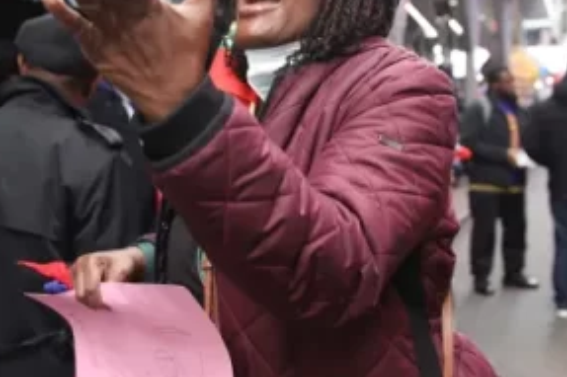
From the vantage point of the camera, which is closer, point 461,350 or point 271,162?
point 271,162

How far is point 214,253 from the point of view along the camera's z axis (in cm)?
104

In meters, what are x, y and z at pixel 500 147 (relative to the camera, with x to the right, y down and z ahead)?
(1.93, -0.38, 8.23)

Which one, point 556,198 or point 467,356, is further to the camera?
point 556,198

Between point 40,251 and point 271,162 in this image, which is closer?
point 271,162

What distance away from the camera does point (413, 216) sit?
118cm

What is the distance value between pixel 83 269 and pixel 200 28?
59 centimetres

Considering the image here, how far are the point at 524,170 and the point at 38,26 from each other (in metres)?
6.40

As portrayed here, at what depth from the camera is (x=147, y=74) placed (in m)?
0.99

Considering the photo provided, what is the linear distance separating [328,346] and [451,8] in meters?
16.9

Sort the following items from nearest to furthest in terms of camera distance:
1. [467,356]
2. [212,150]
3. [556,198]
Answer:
[212,150] → [467,356] → [556,198]

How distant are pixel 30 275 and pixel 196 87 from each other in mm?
1695

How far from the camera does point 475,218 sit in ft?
27.1

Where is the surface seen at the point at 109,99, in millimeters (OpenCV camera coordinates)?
(-980, -501, 4961)

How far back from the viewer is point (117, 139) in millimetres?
2689

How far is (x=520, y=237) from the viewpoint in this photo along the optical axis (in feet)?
28.1

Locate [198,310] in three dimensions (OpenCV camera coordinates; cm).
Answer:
(-12, 17, 125)

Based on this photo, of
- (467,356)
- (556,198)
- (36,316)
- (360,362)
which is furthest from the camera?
(556,198)

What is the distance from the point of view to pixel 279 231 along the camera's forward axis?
3.32 ft

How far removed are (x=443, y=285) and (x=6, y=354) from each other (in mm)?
1585

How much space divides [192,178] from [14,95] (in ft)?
6.32

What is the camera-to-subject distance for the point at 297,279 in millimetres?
1046

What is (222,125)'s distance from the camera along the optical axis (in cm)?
99
